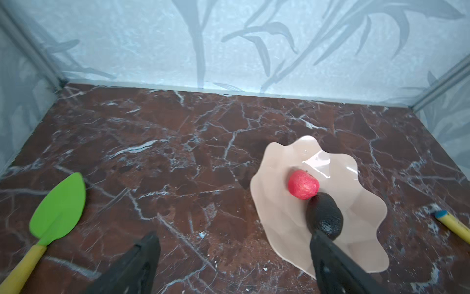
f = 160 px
Forward distance along the gripper's pointing direction, fingertips to the green-bladed toy trowel @ x=56, y=216?
1. 69 millimeters
2. 33 millimeters
3. 141 millimeters
Answer: 3
Forward distance along the gripper's pointing direction, fingertips to the bowl @ x=279, y=208?
1. 183 millimeters
2. 395 millimeters
Answer: 1
Forward distance along the gripper's pointing direction, fingertips to the red apple @ x=302, y=185?
1. 190 millimeters
2. 302 millimeters
Answer: 1
Forward distance along the gripper's pointing direction, fingertips to the avocado @ x=323, y=215?
1. 144 millimeters
2. 232 millimeters
3. 55 millimeters
4. 89 millimeters
Answer: 1
gripper to the avocado @ x=323, y=215: go left or go right?
1. right
2. left
Answer: 1
